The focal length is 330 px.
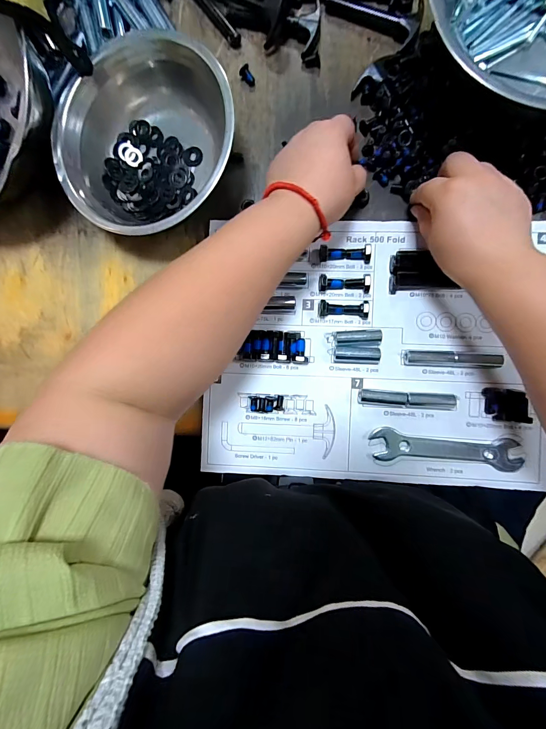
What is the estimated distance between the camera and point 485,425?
0.35 meters

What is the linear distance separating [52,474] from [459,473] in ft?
1.20

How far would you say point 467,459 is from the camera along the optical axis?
0.34 meters

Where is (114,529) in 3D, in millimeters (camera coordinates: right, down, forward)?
(-81, 84, 166)

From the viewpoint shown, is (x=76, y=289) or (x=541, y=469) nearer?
(x=541, y=469)

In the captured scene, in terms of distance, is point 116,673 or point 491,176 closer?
point 116,673

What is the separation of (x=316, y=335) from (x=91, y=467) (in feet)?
0.82

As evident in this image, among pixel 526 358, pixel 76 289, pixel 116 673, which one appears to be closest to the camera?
pixel 116 673

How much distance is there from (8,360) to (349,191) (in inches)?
16.72

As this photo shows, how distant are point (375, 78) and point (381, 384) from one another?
0.32m

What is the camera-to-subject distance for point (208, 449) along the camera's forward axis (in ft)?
1.20

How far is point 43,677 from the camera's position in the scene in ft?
0.36

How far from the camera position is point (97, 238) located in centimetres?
37.7

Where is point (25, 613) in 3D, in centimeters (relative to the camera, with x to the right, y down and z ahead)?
(-9.5, 9.6, 12.5)

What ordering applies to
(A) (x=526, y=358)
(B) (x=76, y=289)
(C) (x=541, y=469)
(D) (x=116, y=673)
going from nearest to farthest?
(D) (x=116, y=673)
(A) (x=526, y=358)
(C) (x=541, y=469)
(B) (x=76, y=289)

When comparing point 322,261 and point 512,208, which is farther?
point 322,261

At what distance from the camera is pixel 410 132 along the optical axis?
33.0 cm

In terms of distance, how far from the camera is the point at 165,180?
1.186ft

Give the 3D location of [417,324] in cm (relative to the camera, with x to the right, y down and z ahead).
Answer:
(15.6, -4.2, 35.0)

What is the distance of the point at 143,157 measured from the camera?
14.57 inches

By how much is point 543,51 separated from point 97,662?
0.54 m

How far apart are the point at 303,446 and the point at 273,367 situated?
3.65 inches

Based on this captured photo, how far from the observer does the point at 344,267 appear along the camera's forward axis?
0.35 m
